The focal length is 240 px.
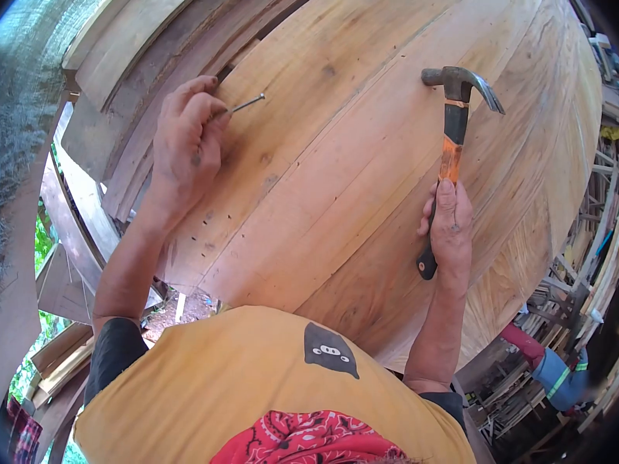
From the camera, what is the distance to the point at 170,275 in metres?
0.326

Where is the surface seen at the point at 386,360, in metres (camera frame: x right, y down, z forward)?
(0.188, 0.309, 0.493)

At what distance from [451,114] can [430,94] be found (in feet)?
0.231

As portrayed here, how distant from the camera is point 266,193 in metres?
0.301

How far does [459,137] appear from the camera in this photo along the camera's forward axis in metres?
0.240

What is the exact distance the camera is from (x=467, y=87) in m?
0.200

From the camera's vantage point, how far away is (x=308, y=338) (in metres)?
0.288

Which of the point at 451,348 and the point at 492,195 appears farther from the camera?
the point at 492,195

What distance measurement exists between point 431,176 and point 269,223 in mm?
253

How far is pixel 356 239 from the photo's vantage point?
347 mm

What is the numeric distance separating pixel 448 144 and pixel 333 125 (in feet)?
0.504

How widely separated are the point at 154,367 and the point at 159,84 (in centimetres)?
34.5

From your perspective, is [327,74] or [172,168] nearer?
[172,168]

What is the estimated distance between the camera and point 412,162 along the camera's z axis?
312 millimetres

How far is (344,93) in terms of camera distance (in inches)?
10.39

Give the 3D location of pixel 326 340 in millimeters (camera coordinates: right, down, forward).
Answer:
(25, 148, 300)

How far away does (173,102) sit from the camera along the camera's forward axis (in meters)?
0.188

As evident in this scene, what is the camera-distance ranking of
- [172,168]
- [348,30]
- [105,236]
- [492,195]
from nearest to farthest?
[172,168] → [348,30] → [492,195] → [105,236]

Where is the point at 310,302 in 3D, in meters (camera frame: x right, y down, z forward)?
(0.002, 0.116, 0.382)

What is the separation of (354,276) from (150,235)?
302 millimetres

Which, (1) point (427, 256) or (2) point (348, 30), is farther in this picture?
(1) point (427, 256)

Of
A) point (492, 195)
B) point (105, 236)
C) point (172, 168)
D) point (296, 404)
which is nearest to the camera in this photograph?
point (296, 404)

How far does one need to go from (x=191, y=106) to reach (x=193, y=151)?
0.047 metres
